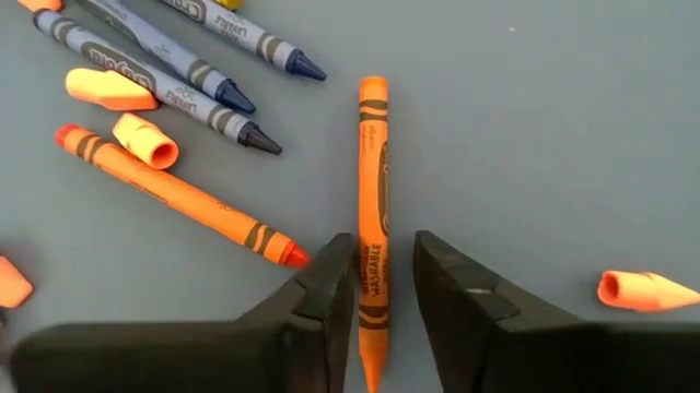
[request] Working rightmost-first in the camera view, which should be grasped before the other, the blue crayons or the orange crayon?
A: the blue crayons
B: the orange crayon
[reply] B: the orange crayon
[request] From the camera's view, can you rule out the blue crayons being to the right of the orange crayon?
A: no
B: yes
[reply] B: yes
